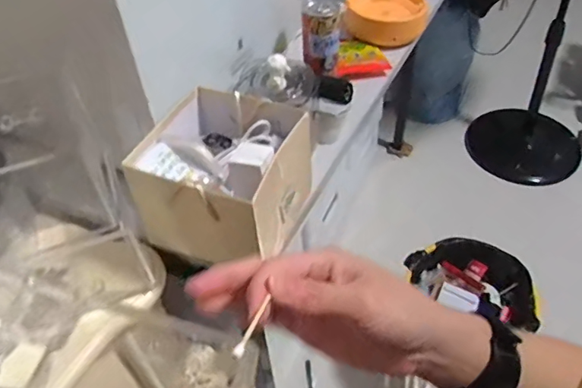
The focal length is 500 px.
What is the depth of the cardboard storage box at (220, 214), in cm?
53.2
